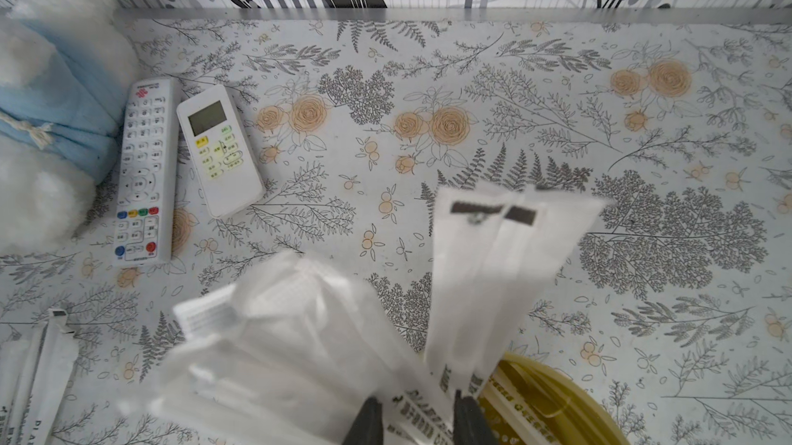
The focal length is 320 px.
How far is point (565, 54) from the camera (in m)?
0.320
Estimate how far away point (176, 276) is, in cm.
30.0
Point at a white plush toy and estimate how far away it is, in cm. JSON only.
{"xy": [53, 62], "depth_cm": 23.6}
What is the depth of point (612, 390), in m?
0.249
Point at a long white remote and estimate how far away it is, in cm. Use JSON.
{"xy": [144, 225], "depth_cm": 29.4}
